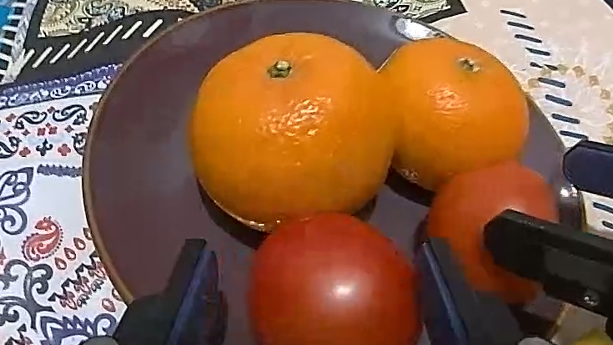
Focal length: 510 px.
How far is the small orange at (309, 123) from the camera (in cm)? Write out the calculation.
Physical size ≈ 6.3 cm
Endpoints: (190, 149), (388, 107)
Apparent size = √((388 − 190)² + (149 − 107)²) = 202 px
Depth = focal length × physical size ÷ apparent size = 510 × 6.3 ÷ 202 = 15.9 cm
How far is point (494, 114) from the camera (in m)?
0.179
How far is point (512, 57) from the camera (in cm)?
25.1
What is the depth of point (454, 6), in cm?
27.7
